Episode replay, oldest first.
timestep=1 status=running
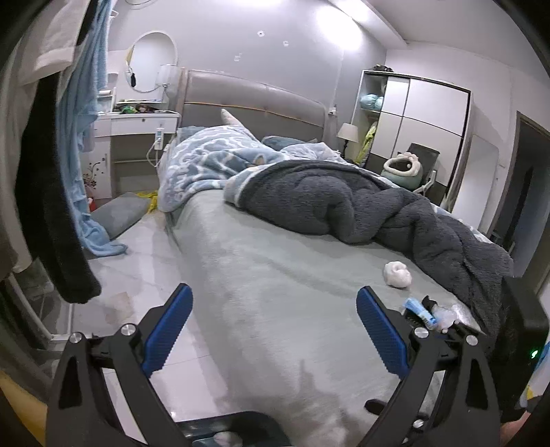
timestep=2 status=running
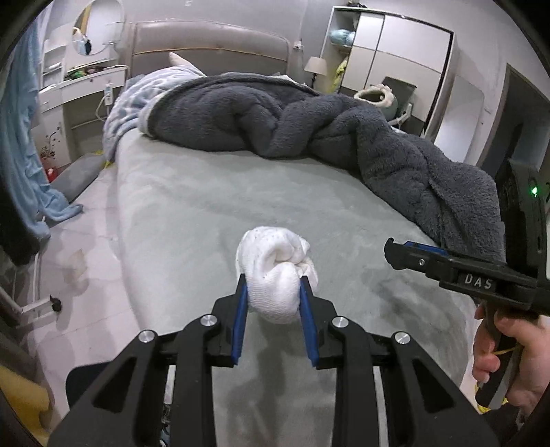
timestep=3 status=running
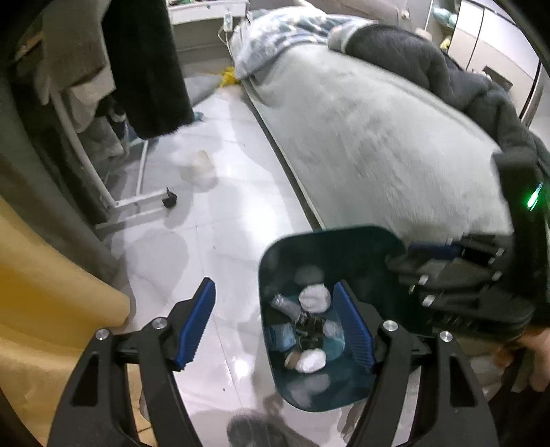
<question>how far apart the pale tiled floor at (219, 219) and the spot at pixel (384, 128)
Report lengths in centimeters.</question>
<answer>49.8</answer>
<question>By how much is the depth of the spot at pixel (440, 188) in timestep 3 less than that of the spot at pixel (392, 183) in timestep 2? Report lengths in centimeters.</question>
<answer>16.8</answer>
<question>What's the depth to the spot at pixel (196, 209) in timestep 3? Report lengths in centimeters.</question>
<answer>62.7</answer>
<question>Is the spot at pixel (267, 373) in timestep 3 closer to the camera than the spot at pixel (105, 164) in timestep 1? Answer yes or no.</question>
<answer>Yes.</answer>
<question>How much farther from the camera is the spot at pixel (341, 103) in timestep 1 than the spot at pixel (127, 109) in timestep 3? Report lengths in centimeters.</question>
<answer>186.4</answer>
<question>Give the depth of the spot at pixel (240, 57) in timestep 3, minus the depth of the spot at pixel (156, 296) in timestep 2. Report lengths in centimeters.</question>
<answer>54.7</answer>
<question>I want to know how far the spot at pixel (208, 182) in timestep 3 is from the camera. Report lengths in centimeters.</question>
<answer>69.1</answer>
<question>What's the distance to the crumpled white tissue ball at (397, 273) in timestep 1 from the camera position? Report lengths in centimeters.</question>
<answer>35.7</answer>
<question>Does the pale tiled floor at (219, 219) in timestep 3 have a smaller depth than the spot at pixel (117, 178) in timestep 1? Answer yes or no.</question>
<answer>Yes.</answer>
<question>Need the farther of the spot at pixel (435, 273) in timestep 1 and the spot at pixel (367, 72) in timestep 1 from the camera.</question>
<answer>spot at pixel (367, 72) in timestep 1</answer>
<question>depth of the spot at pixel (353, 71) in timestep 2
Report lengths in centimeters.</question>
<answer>175.8</answer>
